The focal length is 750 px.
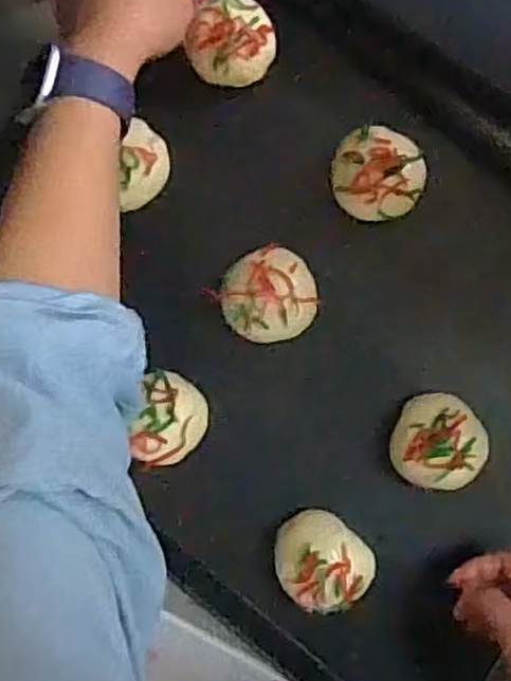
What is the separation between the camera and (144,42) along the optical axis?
16.65 inches

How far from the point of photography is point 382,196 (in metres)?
0.527

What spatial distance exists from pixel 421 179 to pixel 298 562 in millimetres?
287

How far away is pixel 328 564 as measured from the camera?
52.5 cm

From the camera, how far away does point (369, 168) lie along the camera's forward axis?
52.1 cm

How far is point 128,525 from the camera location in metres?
0.320

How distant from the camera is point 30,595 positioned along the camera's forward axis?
0.272 metres

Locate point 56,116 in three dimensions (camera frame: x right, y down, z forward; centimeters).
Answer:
(-10.4, -12.0, 40.2)

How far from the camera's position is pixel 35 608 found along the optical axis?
0.269 metres

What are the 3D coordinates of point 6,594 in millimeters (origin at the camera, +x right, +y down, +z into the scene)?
(-84, 87, 272)

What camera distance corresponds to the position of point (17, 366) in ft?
1.096

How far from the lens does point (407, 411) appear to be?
532mm

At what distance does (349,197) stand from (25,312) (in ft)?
0.900

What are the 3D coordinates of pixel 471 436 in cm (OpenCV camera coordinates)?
(15.6, 6.7, 52.5)

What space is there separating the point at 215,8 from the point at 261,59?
0.048 meters
